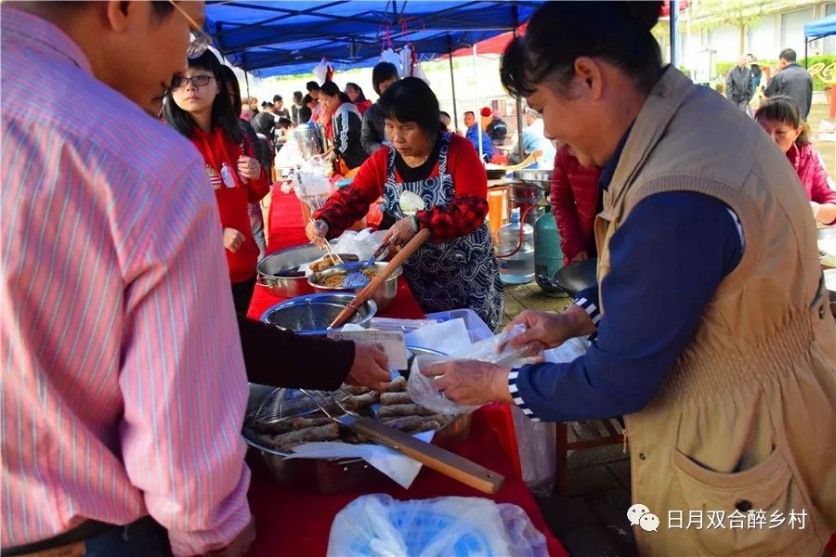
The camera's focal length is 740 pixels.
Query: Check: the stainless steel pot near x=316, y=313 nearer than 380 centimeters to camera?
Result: Yes.
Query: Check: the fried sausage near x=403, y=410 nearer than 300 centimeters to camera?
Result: Yes.
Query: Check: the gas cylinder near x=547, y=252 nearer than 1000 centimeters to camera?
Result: Yes.
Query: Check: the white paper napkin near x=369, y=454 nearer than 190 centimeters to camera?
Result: Yes.
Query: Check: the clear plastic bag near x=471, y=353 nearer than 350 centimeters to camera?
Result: Yes.
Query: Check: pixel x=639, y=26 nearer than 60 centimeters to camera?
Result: No.
